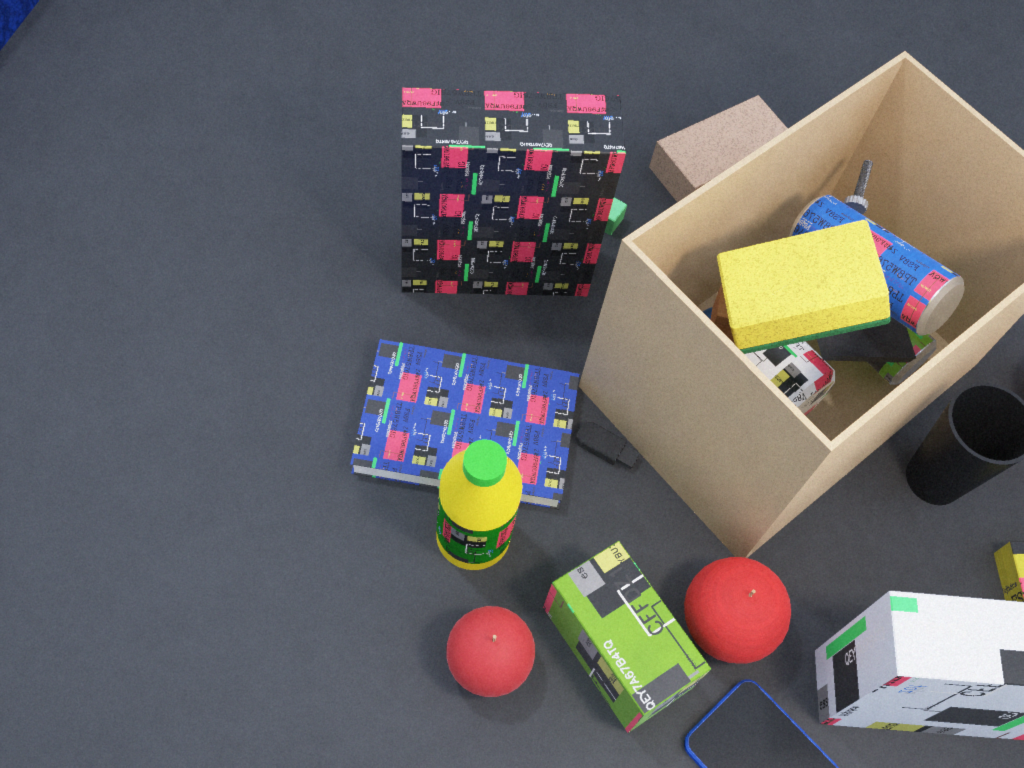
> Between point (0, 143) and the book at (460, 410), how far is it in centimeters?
50.0
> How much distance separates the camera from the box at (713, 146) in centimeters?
107.0
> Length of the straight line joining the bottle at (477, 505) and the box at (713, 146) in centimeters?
45.7
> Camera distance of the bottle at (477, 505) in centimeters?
80.3
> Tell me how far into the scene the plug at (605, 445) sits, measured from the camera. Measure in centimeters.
94.9
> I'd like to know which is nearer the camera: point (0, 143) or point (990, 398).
point (990, 398)
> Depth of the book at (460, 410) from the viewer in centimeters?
94.4
